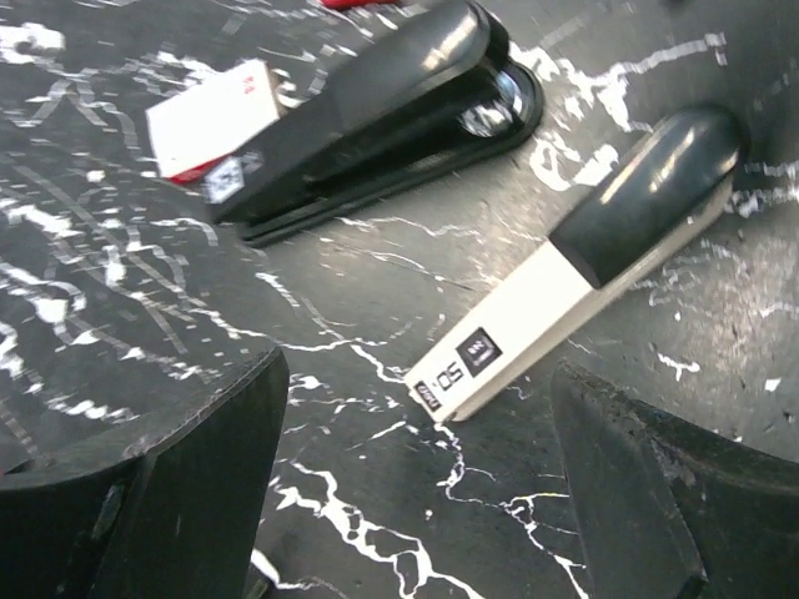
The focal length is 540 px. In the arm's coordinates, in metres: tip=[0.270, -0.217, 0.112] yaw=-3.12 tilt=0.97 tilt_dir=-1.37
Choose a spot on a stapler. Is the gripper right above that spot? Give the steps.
Stapler: pixel (427, 105)
Where the gripper would land: (454, 362)
Gap right in the picture ≈ -0.006 m
Gap up in the picture ≈ 0.093 m
Picture right, in the arm's axes = (cos(yaw), sin(yaw)) = (cos(-3.12), sin(-3.12)) = (-1.000, -0.022)
Picture up, in the arm's axes = (-sin(yaw), cos(yaw)) = (0.022, -1.000)
Move = gap right × picture right + gap up × picture up = -0.006 × (-1.000, -0.022) + 0.093 × (0.022, -1.000) = (0.008, -0.093) m
New position = tip + move = (0.270, -0.217) + (0.008, -0.093) = (0.278, -0.310) m
Distance to move = √(0.008² + (-0.093)²) = 0.093 m
Lined up (within 0.02 m)? 0.093 ≥ 0.02, so no
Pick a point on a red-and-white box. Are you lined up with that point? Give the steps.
Red-and-white box: pixel (217, 112)
Where the gripper would land: (454, 362)
Gap right in the picture ≈ -0.125 m
Gap up in the picture ≈ 0.122 m
Picture right, in the arm's axes = (cos(yaw), sin(yaw)) = (cos(-3.12), sin(-3.12)) = (-1.000, -0.022)
Picture up, in the arm's axes = (-sin(yaw), cos(yaw)) = (0.022, -1.000)
Move = gap right × picture right + gap up × picture up = -0.125 × (-1.000, -0.022) + 0.122 × (0.022, -1.000) = (0.128, -0.119) m
New position = tip + move = (0.270, -0.217) + (0.128, -0.119) = (0.398, -0.336) m
Distance to move = √(0.128² + (-0.119)²) = 0.175 m
Lined up (within 0.02 m)? 0.175 ≥ 0.02, so no
